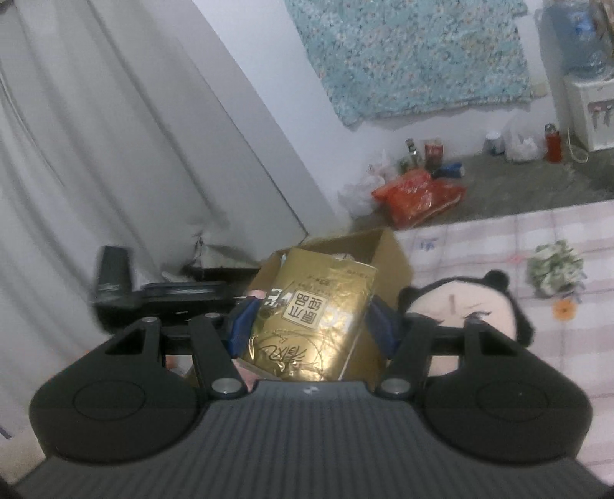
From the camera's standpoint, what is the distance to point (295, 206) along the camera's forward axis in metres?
1.757

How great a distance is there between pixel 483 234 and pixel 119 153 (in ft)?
5.238

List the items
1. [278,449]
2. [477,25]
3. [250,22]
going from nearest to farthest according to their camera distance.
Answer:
[278,449], [477,25], [250,22]

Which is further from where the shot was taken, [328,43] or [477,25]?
[328,43]

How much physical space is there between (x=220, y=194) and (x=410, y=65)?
1.322m

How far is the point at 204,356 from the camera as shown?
6.8 centimetres

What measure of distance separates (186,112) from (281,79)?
1.857 ft

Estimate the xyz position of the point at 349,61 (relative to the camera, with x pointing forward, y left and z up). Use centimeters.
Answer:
(151.6, -24.3, 106.9)

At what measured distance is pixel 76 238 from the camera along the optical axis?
1.009 meters

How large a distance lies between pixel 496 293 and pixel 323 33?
5.871 ft

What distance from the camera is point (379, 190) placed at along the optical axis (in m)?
1.523

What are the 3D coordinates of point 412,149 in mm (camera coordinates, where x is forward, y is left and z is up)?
(1645, -636, 541)

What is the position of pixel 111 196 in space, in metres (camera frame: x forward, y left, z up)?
(1.226, 1.041, 0.206)

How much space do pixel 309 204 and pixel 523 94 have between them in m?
1.449

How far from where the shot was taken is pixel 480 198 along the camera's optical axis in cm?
118.3

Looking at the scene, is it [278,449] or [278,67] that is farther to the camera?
[278,67]

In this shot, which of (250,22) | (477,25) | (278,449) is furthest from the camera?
(250,22)

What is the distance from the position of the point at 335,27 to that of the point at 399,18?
0.400 metres

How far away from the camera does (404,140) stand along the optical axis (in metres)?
1.723

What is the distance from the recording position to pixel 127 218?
1300 millimetres

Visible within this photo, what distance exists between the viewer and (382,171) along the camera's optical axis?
163.5 cm

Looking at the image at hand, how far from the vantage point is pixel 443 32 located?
1.130m
